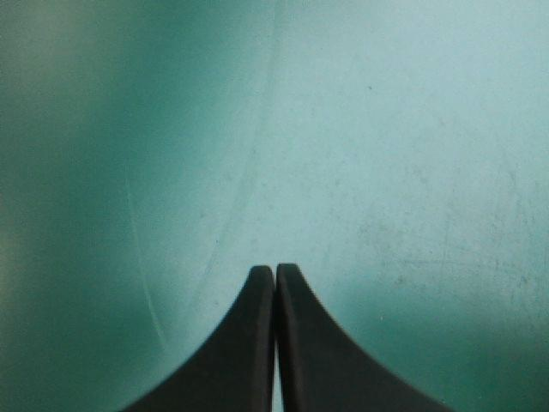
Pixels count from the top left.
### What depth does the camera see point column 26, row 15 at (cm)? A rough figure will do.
~26 centimeters

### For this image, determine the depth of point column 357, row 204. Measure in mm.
~305 millimeters

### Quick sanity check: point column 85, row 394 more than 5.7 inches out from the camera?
yep

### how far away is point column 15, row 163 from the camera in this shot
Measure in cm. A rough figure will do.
~23 centimeters

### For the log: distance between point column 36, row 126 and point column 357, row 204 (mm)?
~210 millimeters

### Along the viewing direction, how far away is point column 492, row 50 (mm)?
~406 millimeters

